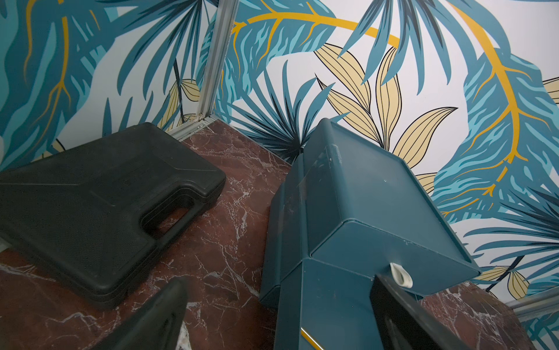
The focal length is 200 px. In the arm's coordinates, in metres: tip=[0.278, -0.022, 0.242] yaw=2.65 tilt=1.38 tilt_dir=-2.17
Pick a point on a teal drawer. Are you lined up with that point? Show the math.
Teal drawer: pixel (363, 193)
Where the gripper would land if lowered straight down: below the image
Error right in the image ≈ 0.109 m
Error up in the image ≈ 0.115 m
Image right, in the arm's axes = (cos(yaw), sin(yaw)) = (cos(2.65), sin(2.65)) = (-0.882, 0.472)
Image up, in the arm's axes = (-sin(yaw), cos(yaw)) = (-0.472, -0.882)
Move = error right × image right + error up × image up = 0.109 × (-0.882, 0.472) + 0.115 × (-0.472, -0.882) = (-0.150, -0.050) m
New position = tip + move = (0.278, -0.022) + (-0.150, -0.050) = (0.128, -0.072) m
Distance to move = √((-0.150)² + (-0.050)²) = 0.158 m
Lined up (within 0.02 m)? 0.158 ≥ 0.02, so no
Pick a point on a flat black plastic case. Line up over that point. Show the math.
Flat black plastic case: pixel (100, 205)
Where the gripper would land if lowered straight down: below the image
Error right in the image ≈ -0.155 m
Error up in the image ≈ 0.121 m
Image right, in the arm's axes = (cos(yaw), sin(yaw)) = (cos(2.65), sin(2.65)) = (-0.882, 0.472)
Image up, in the arm's axes = (-sin(yaw), cos(yaw)) = (-0.472, -0.882)
Move = error right × image right + error up × image up = -0.155 × (-0.882, 0.472) + 0.121 × (-0.472, -0.882) = (0.080, -0.180) m
New position = tip + move = (0.278, -0.022) + (0.080, -0.180) = (0.358, -0.202) m
Distance to move = √(0.080² + (-0.180)²) = 0.197 m
Lined up already (within 0.02 m)? 0.197 ≥ 0.02, so no
